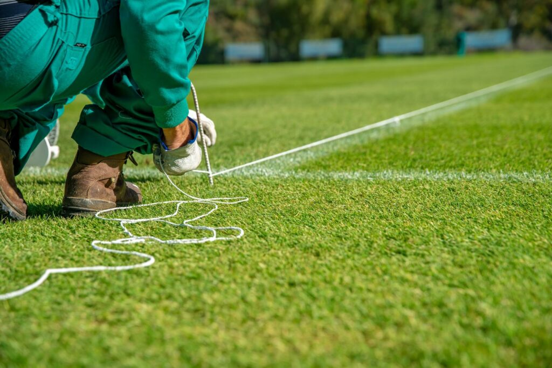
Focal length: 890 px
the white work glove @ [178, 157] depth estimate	2.14 meters
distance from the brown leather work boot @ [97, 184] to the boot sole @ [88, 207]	0.07 meters
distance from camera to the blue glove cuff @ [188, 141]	2.16 meters
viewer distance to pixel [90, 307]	1.56 meters
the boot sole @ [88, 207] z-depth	2.06 meters
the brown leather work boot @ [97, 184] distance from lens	2.11 meters
